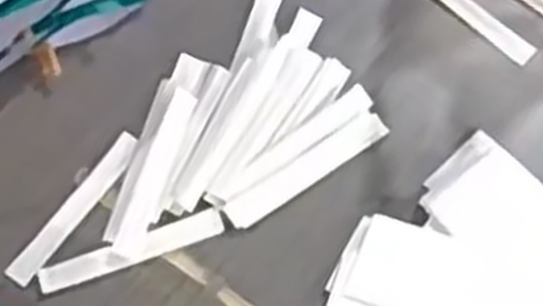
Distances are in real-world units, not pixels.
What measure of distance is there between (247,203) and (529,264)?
13.8 cm

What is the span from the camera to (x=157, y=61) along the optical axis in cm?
53.3

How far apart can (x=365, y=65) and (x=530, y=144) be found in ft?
0.31

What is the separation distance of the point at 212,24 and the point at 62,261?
0.484 feet

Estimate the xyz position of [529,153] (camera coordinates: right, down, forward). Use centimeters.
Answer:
(13.2, 0.0, 52.5)

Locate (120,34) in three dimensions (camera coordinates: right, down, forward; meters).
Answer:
(-0.080, -0.063, 0.540)

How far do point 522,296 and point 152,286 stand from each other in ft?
0.57

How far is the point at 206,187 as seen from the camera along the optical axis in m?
0.51

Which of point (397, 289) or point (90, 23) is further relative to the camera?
point (90, 23)

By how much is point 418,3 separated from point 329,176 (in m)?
0.12

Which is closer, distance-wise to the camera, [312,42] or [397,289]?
[397,289]

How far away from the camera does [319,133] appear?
1.700 ft

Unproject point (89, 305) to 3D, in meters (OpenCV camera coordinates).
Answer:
(-0.087, 0.073, 0.490)

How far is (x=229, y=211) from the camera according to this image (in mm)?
501

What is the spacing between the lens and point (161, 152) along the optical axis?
0.51 meters

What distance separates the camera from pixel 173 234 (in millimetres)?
498

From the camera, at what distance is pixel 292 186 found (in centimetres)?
50.9

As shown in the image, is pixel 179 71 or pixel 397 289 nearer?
pixel 397 289

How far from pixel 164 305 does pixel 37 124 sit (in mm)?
116

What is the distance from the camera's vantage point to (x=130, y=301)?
0.49 meters

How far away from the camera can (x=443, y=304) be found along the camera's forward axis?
0.48 meters
